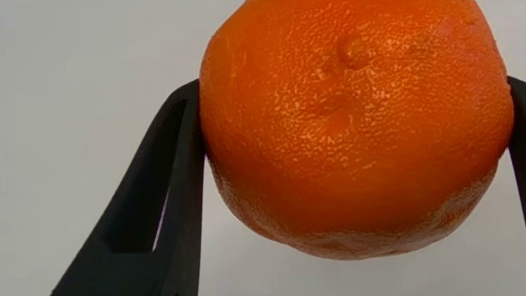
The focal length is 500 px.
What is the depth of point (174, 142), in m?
0.10
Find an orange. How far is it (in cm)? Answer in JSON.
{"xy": [358, 104], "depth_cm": 8.8}
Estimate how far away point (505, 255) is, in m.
0.27
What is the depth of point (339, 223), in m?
0.09
